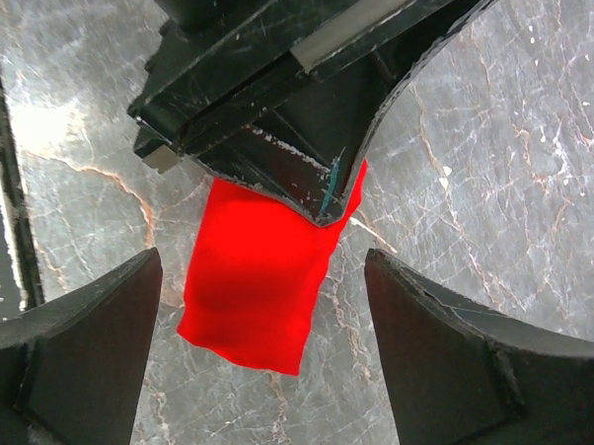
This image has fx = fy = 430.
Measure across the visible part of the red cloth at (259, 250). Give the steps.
Physical size ~ 6.0 cm
Edges: (199, 233), (327, 271)
Size in the image = sqrt((327 - 199)**2 + (271 - 233)**2) = 134 px
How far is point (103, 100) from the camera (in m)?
0.19
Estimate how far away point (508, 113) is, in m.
0.25
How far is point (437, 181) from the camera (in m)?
0.24
